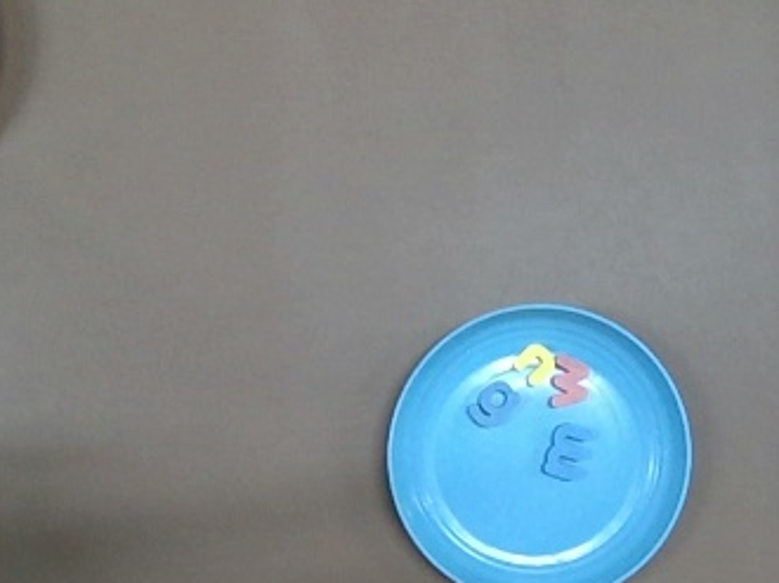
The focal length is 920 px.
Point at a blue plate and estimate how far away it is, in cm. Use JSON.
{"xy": [539, 433], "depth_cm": 61.2}
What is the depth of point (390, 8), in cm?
60.6
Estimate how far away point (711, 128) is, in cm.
61.0
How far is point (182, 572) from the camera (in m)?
0.620
